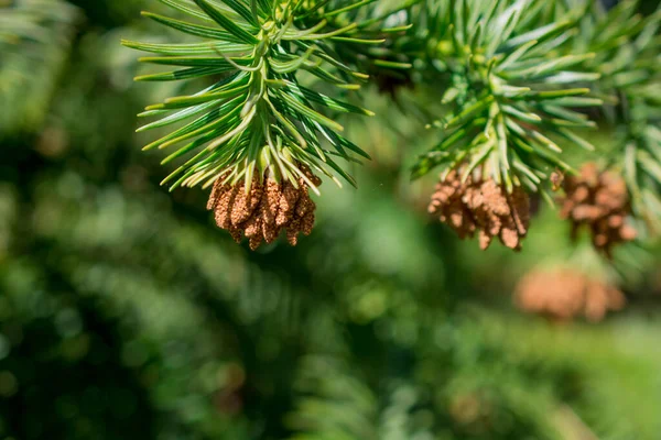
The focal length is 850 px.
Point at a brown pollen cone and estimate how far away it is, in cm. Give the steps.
Position in the image: (264, 209)
Edges: (208, 209), (315, 208)
Size in pixels = sqrt((315 - 208)**2 + (209 - 208)**2) = 107 px
True size ~ 2.6 cm
Depth = focal length * true size / size in pixels = 850 * 2.6 / 107 = 20.7 cm
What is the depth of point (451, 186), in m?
0.233
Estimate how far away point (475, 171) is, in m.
0.232
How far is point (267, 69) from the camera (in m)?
0.212
